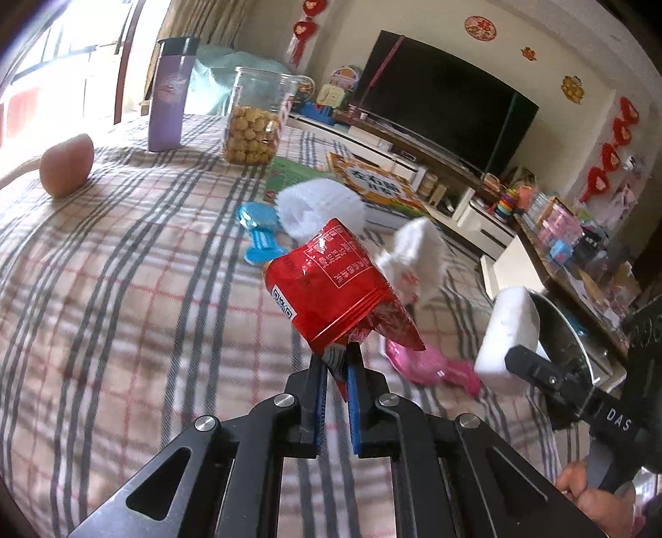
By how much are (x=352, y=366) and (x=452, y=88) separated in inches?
73.89

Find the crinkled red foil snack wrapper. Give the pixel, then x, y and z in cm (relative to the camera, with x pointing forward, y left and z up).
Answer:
(332, 286), at (10.7, -0.1, -0.7)

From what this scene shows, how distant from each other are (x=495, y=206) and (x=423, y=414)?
1.775 metres

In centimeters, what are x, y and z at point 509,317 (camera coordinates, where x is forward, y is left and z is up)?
(15.5, -13.0, -3.4)

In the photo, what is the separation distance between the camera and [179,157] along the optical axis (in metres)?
0.330

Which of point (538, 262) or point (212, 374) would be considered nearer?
point (212, 374)

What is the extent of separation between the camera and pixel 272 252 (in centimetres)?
21.6

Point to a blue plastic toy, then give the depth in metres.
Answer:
(259, 231), 0.233 metres

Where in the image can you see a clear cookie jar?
(252, 122)

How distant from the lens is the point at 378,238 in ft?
1.004

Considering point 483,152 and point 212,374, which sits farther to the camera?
point 483,152

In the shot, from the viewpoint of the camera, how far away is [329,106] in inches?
64.34

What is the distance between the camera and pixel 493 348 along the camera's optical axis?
0.481ft

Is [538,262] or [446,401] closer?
[446,401]

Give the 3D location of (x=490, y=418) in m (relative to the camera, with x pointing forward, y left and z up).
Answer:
(0.164, -0.138, -0.126)

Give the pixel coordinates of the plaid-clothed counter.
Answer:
[122,291]

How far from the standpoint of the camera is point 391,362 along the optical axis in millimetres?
180

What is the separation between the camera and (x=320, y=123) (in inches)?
65.01

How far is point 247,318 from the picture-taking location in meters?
0.173

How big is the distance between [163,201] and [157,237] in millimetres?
73

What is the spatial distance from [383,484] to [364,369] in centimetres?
9.6
